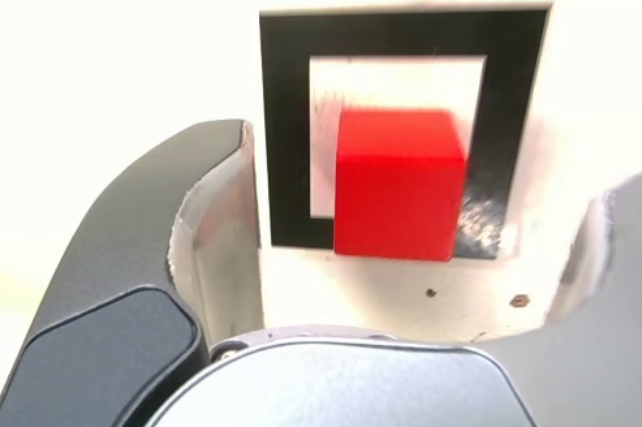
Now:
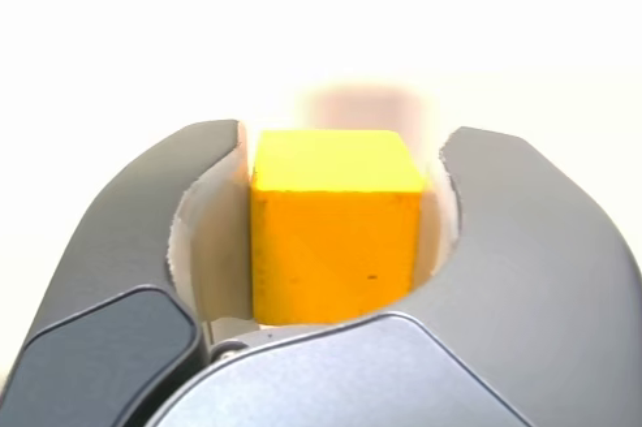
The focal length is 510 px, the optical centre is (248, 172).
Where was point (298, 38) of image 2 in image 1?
out of view
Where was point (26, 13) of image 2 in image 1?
out of view
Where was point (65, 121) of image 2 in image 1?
out of view
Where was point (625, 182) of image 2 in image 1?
out of view
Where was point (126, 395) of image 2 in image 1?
on the gripper
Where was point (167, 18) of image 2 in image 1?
out of view
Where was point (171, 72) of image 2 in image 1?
out of view
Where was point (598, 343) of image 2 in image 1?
out of view
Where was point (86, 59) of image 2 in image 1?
out of view
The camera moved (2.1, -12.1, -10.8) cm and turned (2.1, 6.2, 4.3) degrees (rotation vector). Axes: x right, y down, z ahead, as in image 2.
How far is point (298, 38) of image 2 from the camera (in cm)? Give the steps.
Match in image 1: out of view, so can't triangulate
Estimated depth ≈ 22.2 cm
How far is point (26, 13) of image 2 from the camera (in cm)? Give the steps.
Match in image 1: out of view, so can't triangulate
Estimated depth ≈ 22.3 cm
